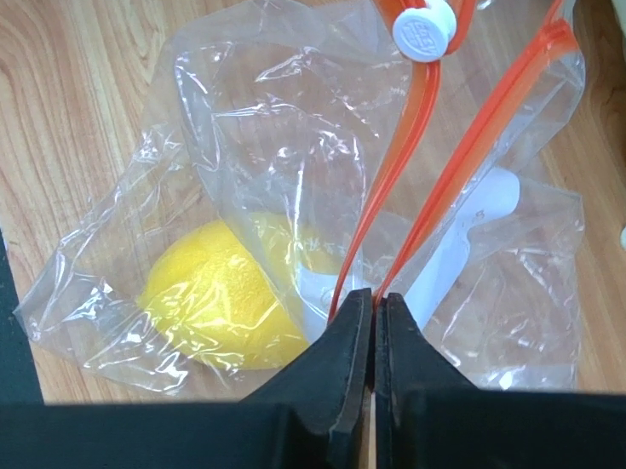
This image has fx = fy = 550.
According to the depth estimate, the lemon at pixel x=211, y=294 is 22.6 centimetres from the camera.
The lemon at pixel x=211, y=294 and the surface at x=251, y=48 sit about 14.5 centimetres from each other.
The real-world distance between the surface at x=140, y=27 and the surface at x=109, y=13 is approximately 1.7 centimetres.
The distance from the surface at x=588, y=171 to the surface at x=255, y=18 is 22.0 centimetres.
